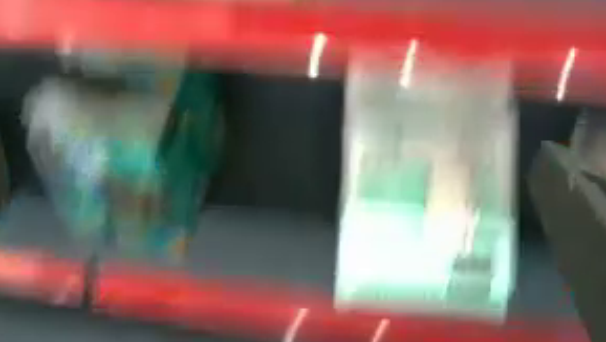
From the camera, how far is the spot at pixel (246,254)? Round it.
Maybe 32in.
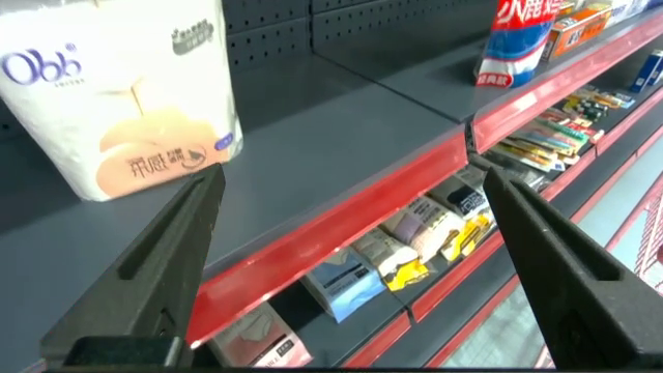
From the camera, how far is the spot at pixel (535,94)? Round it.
Maybe 18in.
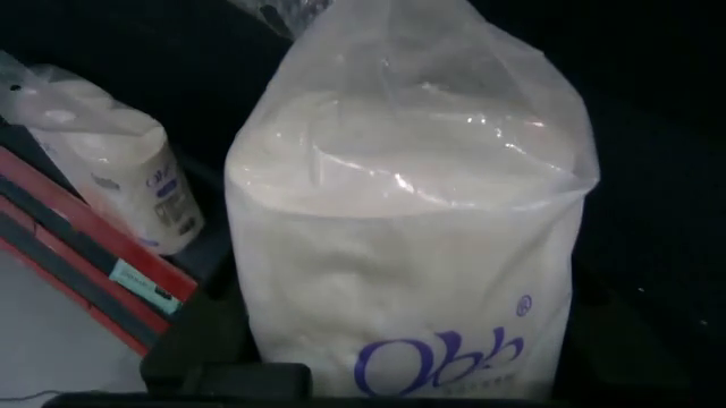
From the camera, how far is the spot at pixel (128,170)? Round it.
Maybe 14in.
